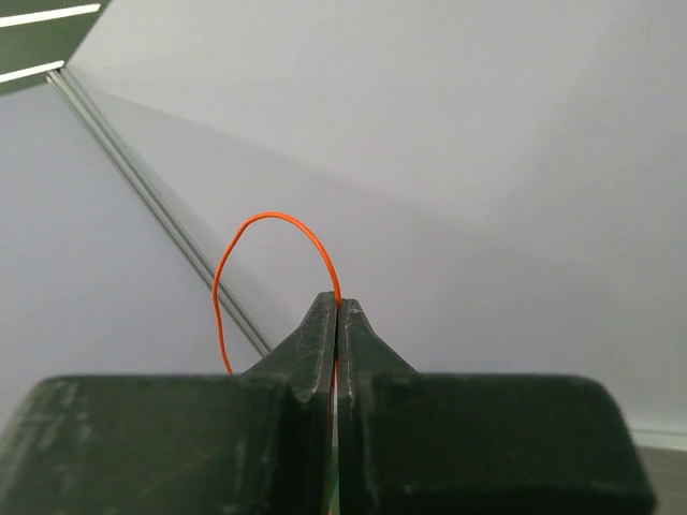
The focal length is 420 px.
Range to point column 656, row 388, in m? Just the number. 0.591
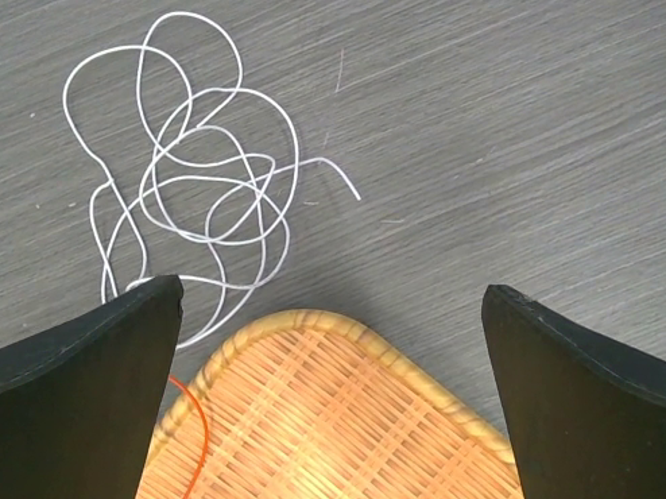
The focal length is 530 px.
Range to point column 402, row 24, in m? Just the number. 0.308
